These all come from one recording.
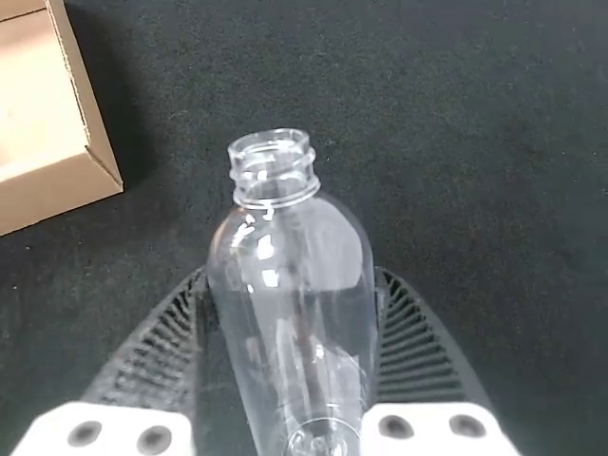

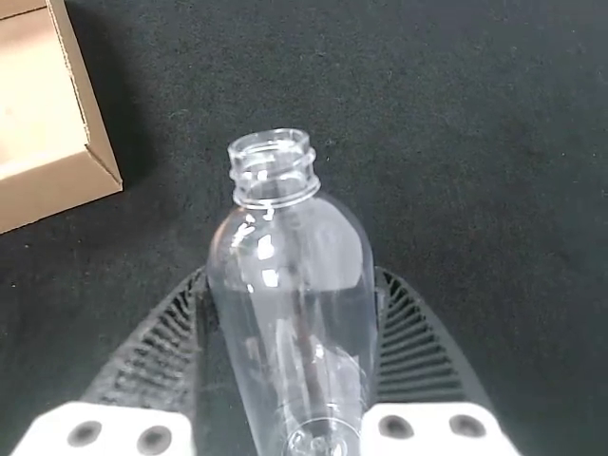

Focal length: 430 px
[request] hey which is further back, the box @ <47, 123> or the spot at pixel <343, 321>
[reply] box @ <47, 123>
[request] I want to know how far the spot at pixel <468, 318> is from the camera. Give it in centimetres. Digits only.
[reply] 23.1
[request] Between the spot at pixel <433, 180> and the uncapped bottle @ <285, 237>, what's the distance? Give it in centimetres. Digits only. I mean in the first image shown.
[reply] 16.0
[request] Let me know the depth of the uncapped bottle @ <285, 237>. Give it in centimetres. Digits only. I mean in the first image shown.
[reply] 12.0
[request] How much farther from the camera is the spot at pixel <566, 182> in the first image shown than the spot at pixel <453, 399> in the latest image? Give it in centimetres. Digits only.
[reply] 16.6
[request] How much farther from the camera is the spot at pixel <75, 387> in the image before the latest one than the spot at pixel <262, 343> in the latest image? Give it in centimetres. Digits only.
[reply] 9.7
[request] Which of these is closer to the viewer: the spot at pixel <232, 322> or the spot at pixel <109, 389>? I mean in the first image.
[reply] spot at pixel <109, 389>
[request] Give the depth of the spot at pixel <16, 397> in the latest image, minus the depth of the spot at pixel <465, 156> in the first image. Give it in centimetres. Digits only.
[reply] -3.8
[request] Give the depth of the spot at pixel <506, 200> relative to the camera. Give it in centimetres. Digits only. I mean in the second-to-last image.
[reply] 24.9
